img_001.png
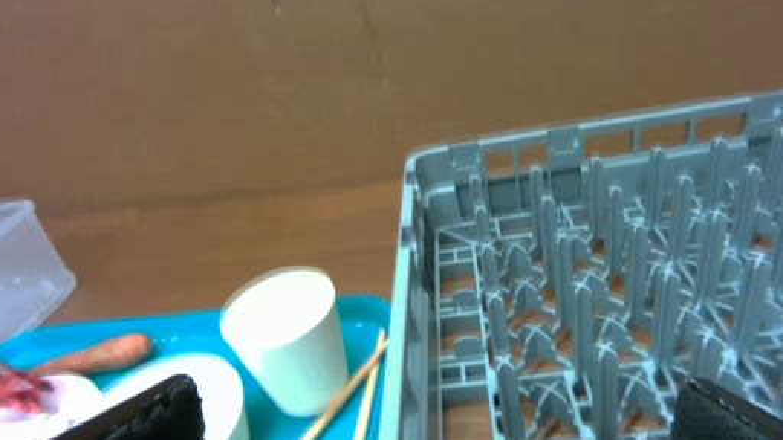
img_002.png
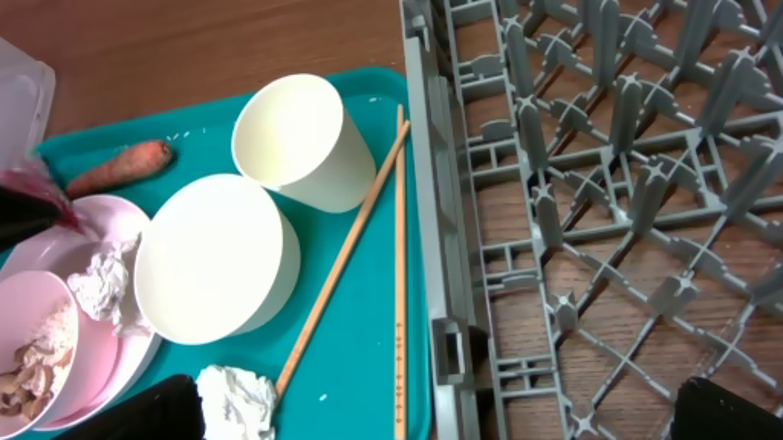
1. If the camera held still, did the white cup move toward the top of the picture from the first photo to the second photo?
yes
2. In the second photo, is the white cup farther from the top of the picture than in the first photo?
no
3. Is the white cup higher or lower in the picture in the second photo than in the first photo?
higher
